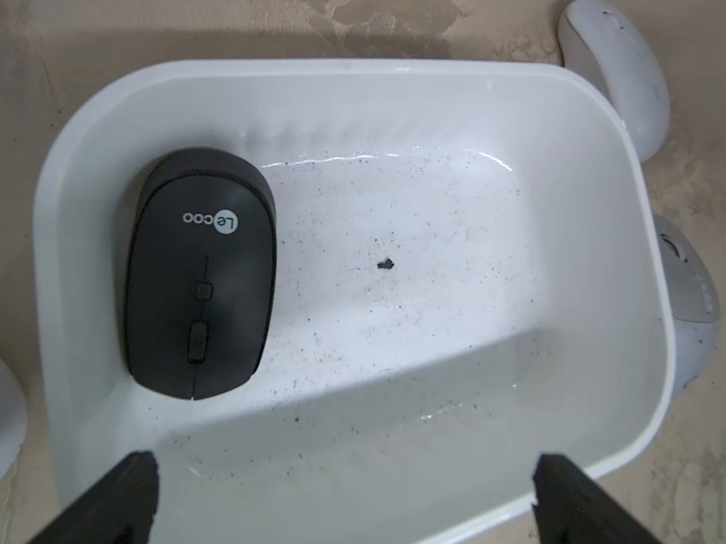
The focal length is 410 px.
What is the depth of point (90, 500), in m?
0.077
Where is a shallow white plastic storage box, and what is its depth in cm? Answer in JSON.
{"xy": [473, 357], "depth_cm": 22.3}
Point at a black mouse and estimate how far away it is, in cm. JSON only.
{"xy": [200, 274], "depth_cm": 15.5}
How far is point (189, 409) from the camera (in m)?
0.176
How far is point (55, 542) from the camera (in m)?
0.068
